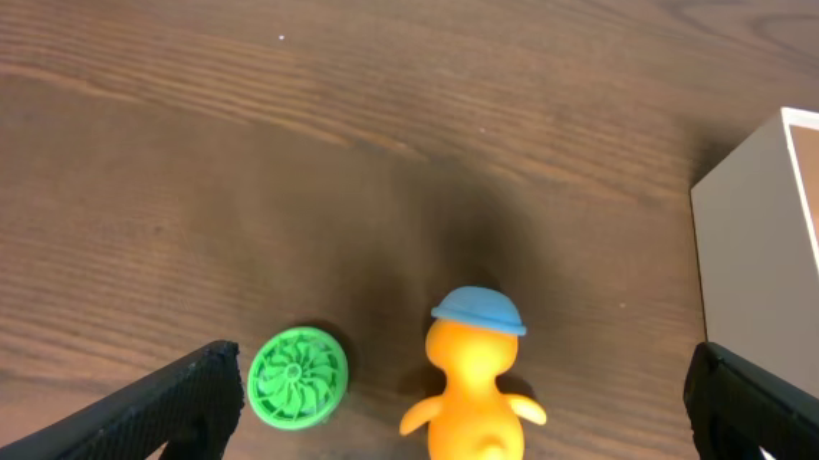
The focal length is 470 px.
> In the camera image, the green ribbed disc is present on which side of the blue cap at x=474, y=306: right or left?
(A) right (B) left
(B)
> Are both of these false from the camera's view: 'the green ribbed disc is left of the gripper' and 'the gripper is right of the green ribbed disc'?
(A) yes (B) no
(B)
